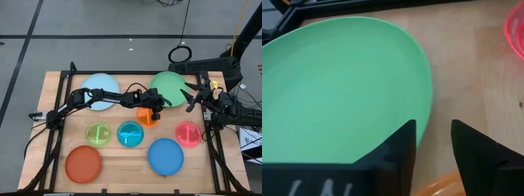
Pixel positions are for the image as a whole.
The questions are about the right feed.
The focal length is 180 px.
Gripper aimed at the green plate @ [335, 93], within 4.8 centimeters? No
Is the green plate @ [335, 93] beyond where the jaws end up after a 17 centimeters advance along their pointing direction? No
